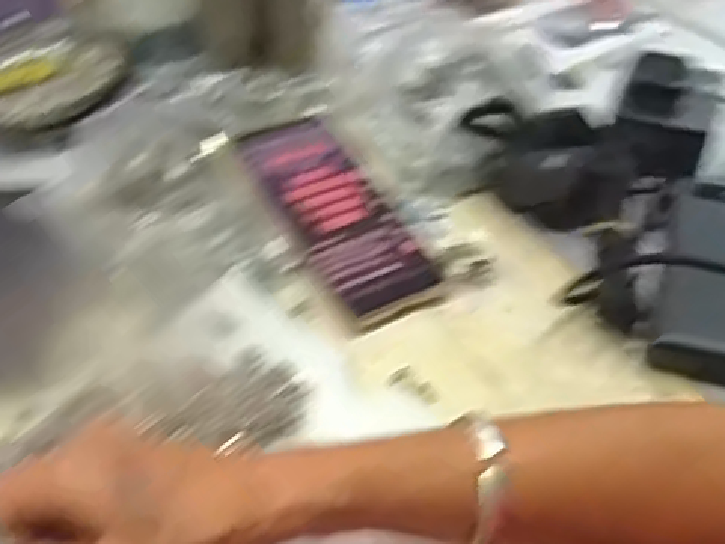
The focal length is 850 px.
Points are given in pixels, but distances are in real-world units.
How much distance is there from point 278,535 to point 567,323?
9.70 inches

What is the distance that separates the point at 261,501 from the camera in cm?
31.0

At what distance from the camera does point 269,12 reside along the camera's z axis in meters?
0.61

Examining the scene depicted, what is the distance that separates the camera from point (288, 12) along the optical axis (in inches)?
24.15

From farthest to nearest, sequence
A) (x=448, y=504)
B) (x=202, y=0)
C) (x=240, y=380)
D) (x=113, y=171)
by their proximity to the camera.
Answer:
1. (x=202, y=0)
2. (x=113, y=171)
3. (x=240, y=380)
4. (x=448, y=504)

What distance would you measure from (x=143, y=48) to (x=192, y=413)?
325 mm

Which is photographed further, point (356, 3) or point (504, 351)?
point (356, 3)

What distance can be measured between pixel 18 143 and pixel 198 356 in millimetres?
240

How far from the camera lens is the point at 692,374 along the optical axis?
472 millimetres

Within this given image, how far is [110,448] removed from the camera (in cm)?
31.6

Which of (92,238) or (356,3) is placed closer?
(92,238)

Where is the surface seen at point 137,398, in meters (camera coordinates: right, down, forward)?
(-0.119, 0.067, 0.443)

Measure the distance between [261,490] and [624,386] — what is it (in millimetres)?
240

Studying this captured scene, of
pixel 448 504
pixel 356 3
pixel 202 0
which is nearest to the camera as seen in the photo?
pixel 448 504

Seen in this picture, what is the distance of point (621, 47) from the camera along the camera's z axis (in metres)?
0.74

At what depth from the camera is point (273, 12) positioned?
61.0 cm

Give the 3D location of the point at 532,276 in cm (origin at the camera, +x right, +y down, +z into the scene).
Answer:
(10.4, 0.4, 52.8)

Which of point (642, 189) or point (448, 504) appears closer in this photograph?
point (448, 504)

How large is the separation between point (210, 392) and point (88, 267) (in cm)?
13.2

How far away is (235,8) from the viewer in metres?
0.61

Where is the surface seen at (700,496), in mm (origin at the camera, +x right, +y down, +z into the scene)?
(130, 87, 328)

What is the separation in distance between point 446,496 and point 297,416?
126 millimetres

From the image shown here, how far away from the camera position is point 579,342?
0.49 metres
